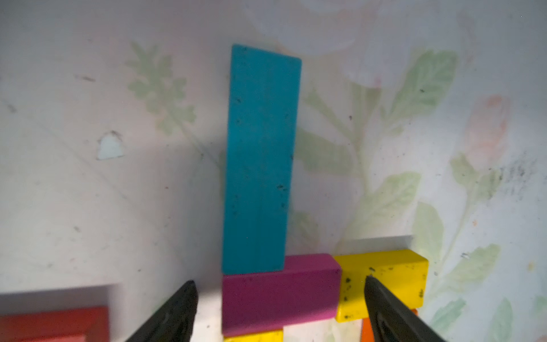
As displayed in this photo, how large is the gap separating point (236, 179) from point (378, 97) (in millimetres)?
89

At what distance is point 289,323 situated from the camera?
98mm

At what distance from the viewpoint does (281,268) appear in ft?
0.303

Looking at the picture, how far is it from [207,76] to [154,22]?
27 millimetres

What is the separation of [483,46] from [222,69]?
0.523 ft

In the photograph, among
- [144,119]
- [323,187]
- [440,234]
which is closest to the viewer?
[144,119]

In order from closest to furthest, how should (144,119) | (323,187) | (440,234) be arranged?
(144,119) → (323,187) → (440,234)

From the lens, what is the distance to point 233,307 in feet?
0.290

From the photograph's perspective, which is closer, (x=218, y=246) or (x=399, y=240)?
(x=218, y=246)

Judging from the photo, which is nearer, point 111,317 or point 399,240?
point 111,317

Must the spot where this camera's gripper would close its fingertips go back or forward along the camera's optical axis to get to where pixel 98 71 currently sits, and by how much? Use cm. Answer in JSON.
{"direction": "back", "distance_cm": 1.9}

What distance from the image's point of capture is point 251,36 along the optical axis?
88 millimetres

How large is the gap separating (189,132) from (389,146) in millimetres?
109

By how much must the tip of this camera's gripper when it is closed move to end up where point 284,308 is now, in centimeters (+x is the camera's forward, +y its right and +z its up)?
(0.0, 0.4, -1.1)

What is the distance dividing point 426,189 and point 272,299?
0.376 ft

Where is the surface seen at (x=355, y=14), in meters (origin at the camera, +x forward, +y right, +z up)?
(0.097, 0.041, 0.076)

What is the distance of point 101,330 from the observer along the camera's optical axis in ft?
0.273

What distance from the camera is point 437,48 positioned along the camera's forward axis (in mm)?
111

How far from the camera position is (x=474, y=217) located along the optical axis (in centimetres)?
13.8

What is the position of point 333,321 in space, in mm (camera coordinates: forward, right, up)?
(121, 37, -86)

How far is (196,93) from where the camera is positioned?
0.281 ft

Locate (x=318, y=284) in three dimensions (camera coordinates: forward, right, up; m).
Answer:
(0.098, 0.023, -0.052)

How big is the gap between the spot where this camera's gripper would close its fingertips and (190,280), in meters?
0.043

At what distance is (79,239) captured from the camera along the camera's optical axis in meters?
0.083

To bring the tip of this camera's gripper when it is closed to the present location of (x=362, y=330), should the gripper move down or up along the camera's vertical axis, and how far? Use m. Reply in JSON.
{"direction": "down", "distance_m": 0.045}

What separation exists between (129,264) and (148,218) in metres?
0.022

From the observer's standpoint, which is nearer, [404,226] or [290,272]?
[290,272]
